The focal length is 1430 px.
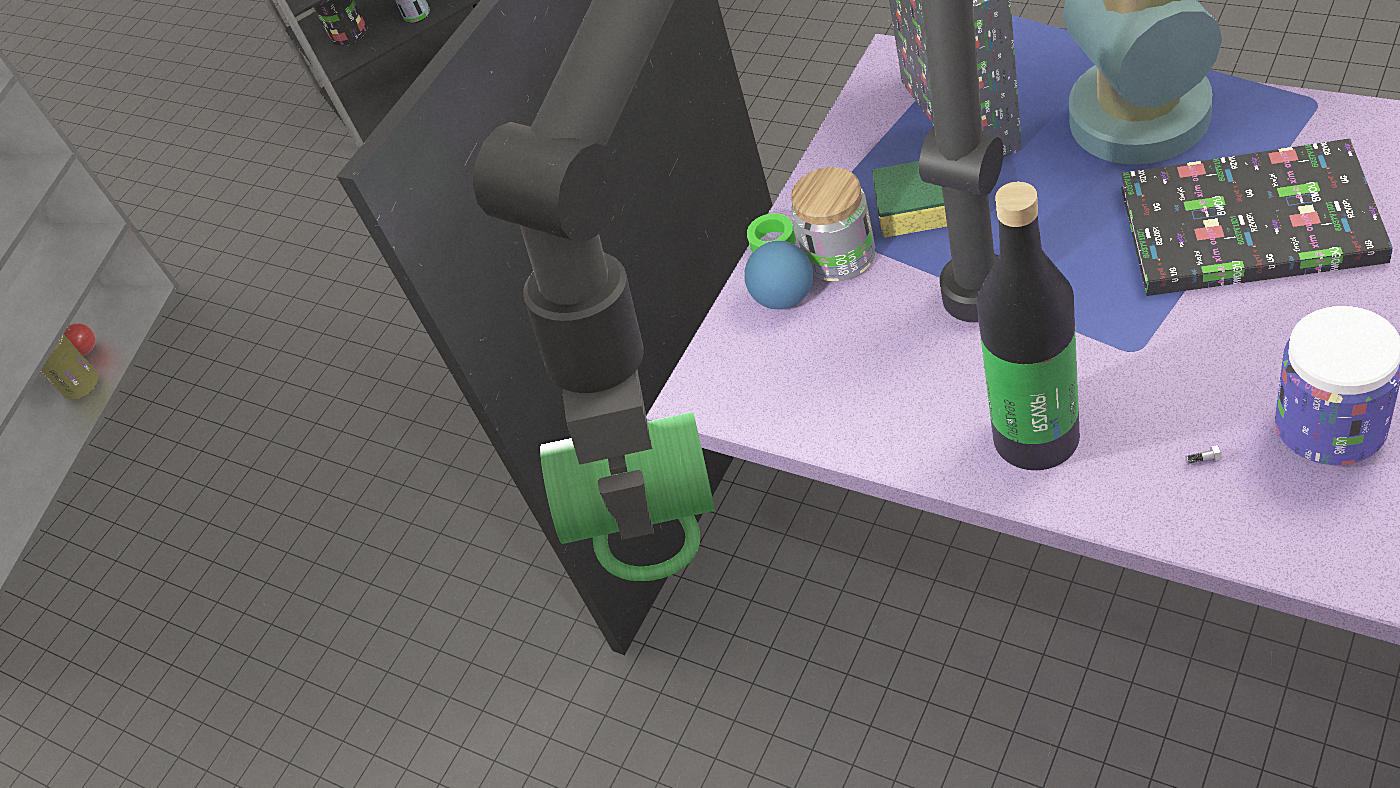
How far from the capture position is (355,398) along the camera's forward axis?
2.386 meters

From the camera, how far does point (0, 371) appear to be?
7.743 feet

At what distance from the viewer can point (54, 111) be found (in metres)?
3.140

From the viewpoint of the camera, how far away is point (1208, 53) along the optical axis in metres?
1.372

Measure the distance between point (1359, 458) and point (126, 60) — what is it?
2840 millimetres

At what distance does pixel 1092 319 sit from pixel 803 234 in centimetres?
28.8

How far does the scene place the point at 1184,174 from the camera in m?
1.405

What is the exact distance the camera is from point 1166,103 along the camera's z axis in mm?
1430

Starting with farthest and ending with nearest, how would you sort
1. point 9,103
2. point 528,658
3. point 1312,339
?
1. point 9,103
2. point 528,658
3. point 1312,339

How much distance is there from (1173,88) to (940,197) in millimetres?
245

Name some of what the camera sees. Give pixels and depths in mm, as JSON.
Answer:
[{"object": "mug", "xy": [665, 490], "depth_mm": 907}]

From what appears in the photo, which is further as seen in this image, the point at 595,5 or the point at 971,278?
the point at 971,278

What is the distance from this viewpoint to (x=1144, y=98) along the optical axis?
1.391 metres

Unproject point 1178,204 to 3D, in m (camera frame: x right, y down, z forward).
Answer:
(0.463, -0.183, 1.383)

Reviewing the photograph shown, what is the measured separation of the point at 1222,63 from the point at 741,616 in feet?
4.161

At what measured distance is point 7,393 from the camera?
7.618 ft

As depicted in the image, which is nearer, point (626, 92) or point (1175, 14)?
point (626, 92)

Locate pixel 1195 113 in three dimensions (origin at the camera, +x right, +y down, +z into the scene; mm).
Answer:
(496, -281, 1432)
